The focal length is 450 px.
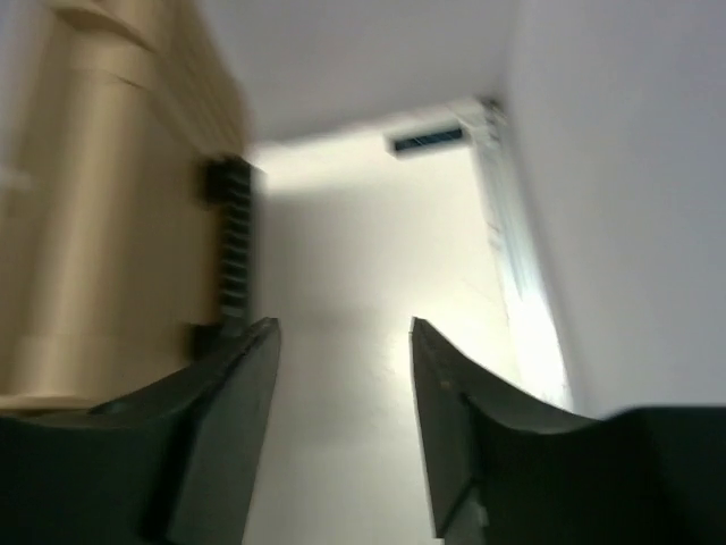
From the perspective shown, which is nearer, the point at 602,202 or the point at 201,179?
the point at 201,179

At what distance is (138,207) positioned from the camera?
23.6 centimetres

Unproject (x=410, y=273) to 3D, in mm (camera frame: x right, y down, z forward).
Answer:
(61, -8, 585)

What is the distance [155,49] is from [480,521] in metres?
0.29

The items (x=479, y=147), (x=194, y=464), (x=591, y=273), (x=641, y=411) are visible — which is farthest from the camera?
(x=479, y=147)

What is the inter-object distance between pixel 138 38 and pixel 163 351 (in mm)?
176

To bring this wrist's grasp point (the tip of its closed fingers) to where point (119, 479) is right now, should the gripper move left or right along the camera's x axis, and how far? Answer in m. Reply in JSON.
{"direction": "left", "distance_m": 0.025}

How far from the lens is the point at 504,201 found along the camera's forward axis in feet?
1.96

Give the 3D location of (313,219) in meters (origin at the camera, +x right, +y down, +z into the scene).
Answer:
(-0.070, -0.084, 0.630)

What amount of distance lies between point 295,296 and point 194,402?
1.721 feet

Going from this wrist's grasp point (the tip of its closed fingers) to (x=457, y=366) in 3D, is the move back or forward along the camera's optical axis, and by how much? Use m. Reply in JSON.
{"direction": "back", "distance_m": 0.048}

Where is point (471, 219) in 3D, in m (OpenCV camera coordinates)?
(0.144, -0.079, 0.593)

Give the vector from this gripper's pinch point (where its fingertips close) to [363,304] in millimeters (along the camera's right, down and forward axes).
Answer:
(7, 17, 432)

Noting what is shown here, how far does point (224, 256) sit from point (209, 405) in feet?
0.72

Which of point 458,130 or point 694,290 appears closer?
point 694,290

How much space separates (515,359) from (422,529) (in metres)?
0.22

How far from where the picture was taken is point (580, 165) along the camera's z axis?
0.42 meters

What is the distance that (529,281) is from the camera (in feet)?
1.84

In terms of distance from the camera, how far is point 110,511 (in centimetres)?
5.8

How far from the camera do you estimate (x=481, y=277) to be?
568mm

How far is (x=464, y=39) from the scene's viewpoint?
55.6 centimetres

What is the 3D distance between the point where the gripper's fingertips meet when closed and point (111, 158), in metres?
0.16

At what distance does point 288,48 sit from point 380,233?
0.837 ft

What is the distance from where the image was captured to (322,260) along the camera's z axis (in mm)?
610

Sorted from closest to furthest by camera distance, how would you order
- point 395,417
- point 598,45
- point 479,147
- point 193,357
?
point 193,357, point 598,45, point 395,417, point 479,147

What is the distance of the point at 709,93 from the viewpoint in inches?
9.57

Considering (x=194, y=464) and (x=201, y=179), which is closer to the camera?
(x=194, y=464)
